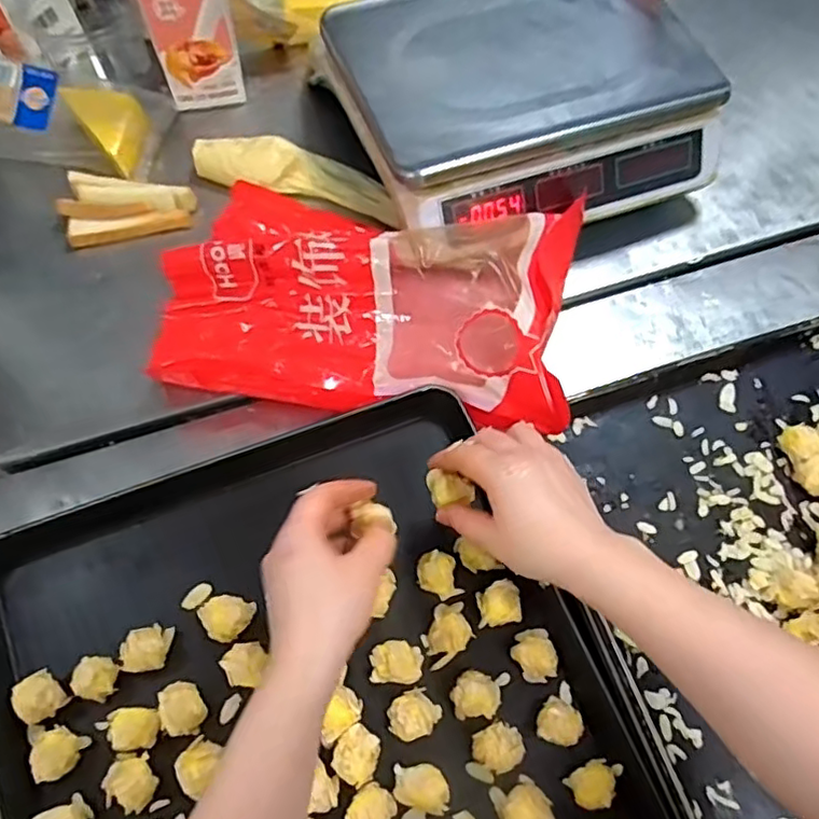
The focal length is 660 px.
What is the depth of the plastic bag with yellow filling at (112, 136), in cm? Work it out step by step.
Opposite edges: (61, 85), (133, 179)
Real size ≈ 11.7 cm
Apparent size = sqrt((133 - 61)^2 + (179 - 85)^2) = 118 px
Depth = focal length * real size / apparent size = 660 * 11.7 / 118 = 65.4 cm
